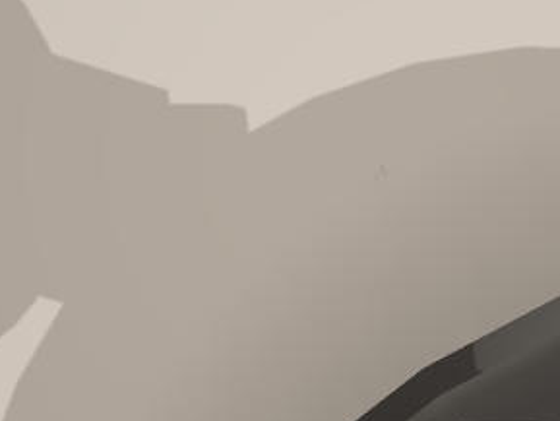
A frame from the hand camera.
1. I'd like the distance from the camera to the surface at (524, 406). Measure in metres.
It's about 0.117 metres away.
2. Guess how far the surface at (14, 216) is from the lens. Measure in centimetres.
Approximately 14.7 centimetres.
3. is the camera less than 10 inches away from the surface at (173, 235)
Yes.
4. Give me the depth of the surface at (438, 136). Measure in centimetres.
It's 14.1 centimetres away.
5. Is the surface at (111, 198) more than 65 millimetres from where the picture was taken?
Yes.
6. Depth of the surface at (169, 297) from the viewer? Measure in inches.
About 5.7 inches from the camera.
